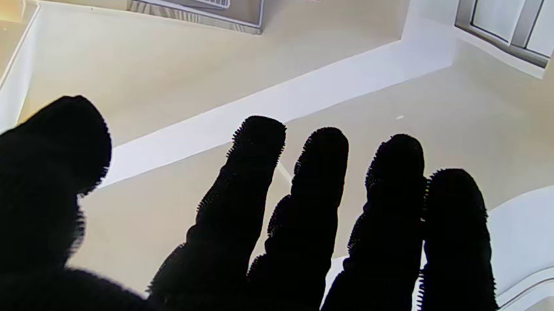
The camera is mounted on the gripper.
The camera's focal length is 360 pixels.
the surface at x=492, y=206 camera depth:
461mm.
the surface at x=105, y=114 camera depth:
543mm.
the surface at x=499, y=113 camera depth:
442mm.
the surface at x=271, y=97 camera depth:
465mm.
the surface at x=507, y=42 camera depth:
435mm.
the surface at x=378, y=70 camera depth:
436mm.
